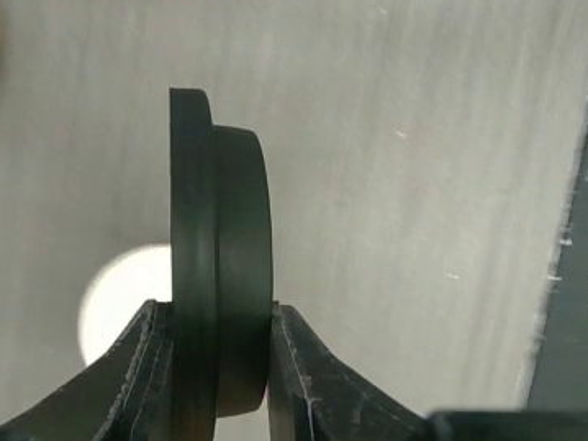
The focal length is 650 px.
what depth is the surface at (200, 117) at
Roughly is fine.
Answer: The camera sees the surface at (200, 117) at a depth of 0.13 m.
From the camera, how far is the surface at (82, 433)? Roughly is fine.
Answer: In camera coordinates, the surface at (82, 433) has a depth of 0.07 m.
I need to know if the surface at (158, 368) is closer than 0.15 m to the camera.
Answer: Yes.
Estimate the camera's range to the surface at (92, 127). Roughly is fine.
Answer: The image puts the surface at (92, 127) at a depth of 0.40 m.
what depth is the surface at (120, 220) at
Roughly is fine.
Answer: The depth of the surface at (120, 220) is 0.40 m.
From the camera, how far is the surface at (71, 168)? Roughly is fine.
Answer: Seen from the camera, the surface at (71, 168) lies at a depth of 0.40 m.
